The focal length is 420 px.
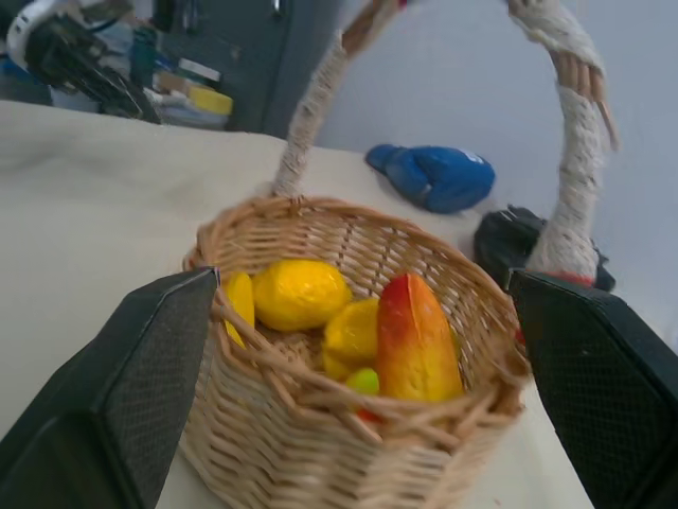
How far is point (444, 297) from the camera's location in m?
0.306

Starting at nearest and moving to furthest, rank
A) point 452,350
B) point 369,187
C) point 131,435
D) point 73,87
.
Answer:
point 131,435, point 452,350, point 73,87, point 369,187

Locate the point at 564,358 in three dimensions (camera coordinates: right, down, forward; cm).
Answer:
(4.3, 2.0, 7.7)

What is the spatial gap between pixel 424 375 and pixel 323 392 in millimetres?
70

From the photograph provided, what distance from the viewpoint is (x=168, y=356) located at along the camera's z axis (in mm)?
72

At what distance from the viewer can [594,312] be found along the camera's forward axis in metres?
0.070

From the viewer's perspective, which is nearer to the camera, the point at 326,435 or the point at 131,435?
the point at 131,435

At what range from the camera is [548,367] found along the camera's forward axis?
8.3cm

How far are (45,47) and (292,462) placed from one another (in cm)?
36.2

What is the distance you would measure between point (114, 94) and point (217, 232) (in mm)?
201

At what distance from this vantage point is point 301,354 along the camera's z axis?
297mm

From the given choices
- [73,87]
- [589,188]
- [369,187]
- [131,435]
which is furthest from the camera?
[369,187]

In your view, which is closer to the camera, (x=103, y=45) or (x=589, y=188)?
(x=589, y=188)

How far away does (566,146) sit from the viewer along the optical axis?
0.165m

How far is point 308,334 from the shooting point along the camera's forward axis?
0.305 m

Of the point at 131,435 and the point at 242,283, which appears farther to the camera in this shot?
the point at 242,283

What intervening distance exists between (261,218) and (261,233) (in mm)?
12

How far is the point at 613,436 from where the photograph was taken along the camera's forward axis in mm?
64

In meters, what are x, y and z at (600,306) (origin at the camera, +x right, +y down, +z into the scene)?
(0.045, 0.009, 0.071)

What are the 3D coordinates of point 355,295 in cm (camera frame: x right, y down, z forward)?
(1.7, 3.4, 33.5)

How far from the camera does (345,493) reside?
0.573ft

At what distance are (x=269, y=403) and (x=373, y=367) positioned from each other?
11.3 cm

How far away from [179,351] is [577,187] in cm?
15.7
